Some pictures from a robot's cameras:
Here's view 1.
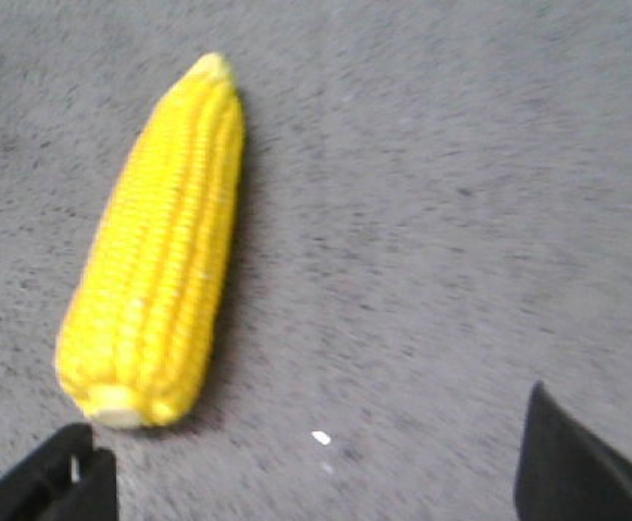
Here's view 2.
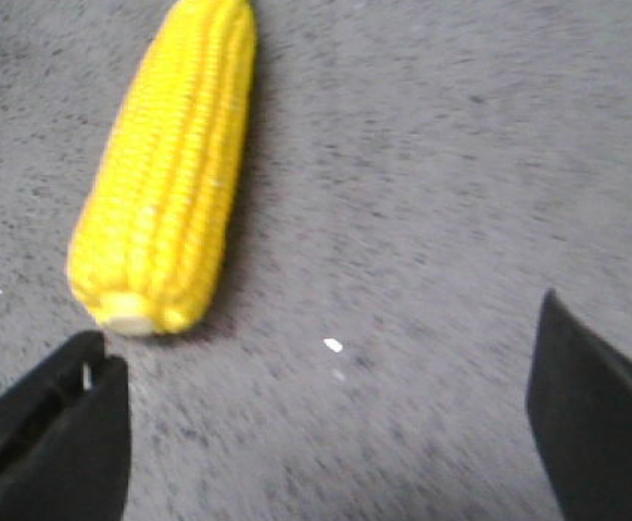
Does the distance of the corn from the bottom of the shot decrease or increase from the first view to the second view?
Increase
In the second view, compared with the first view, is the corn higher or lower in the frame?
Higher
